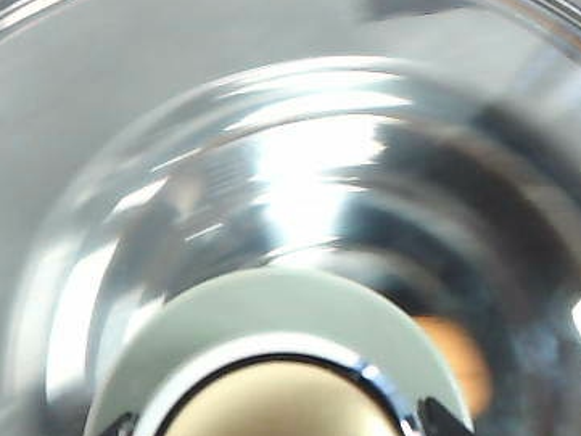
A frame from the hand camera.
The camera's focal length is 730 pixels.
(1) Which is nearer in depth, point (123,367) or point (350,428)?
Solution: point (350,428)
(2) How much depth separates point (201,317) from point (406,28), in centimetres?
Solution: approx. 7.2cm
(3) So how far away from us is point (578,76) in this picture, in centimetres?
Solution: approx. 19.0cm
